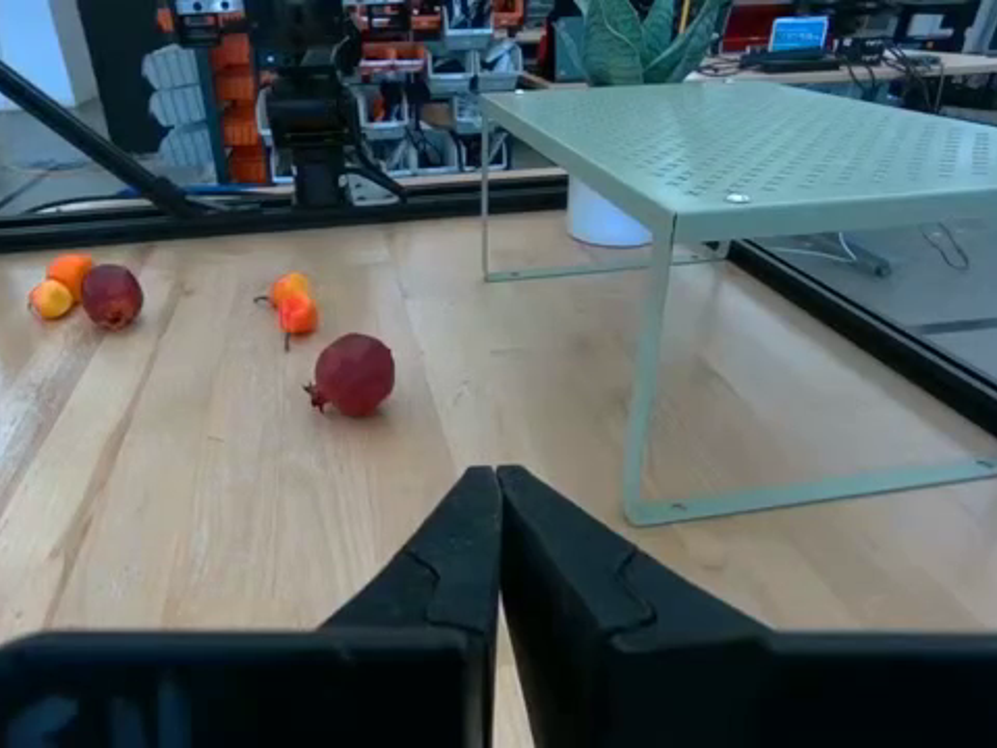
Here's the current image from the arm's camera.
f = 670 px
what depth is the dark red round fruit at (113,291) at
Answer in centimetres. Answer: about 52.0cm
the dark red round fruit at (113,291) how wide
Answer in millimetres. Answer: about 45mm
